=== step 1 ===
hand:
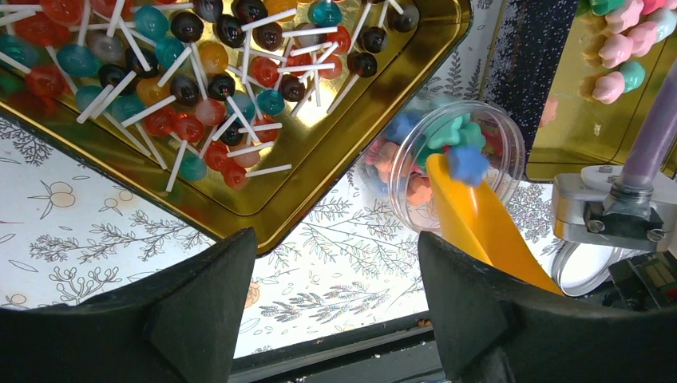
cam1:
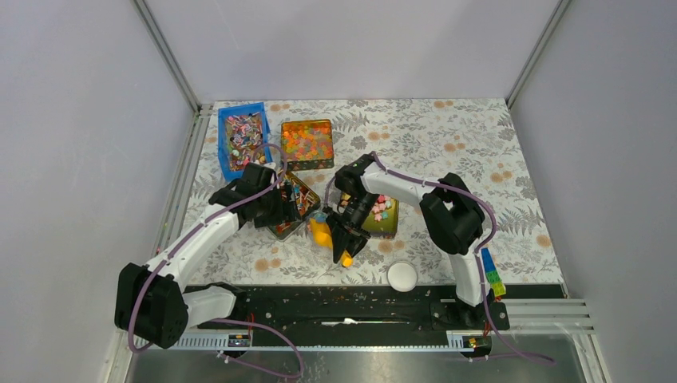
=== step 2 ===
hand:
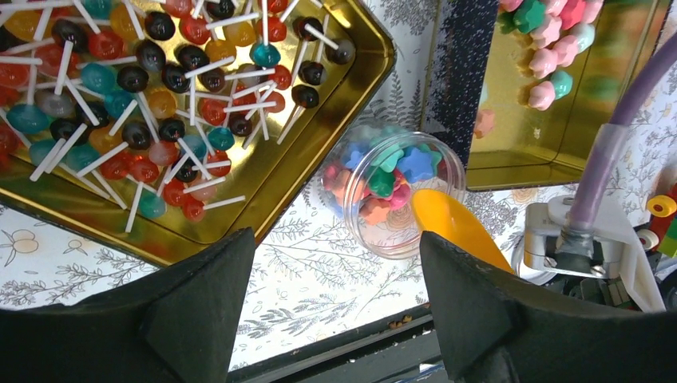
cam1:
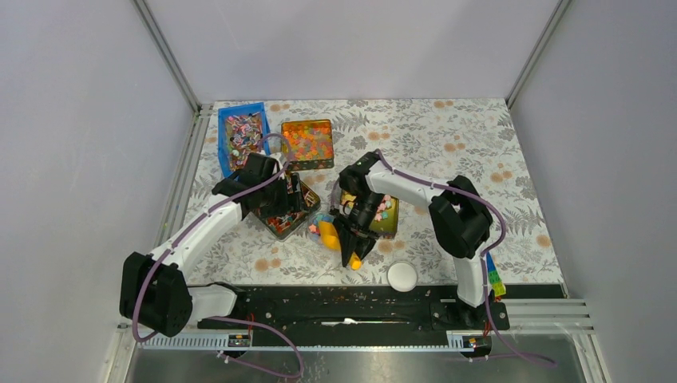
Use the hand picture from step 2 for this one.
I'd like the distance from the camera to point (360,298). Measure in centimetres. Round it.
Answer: 31cm
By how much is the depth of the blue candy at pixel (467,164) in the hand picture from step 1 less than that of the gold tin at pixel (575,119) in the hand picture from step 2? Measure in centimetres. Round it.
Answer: 14cm
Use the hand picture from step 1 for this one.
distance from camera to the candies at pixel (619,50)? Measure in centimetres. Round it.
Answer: 25cm
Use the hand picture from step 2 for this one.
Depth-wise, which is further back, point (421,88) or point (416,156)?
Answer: Point (421,88)
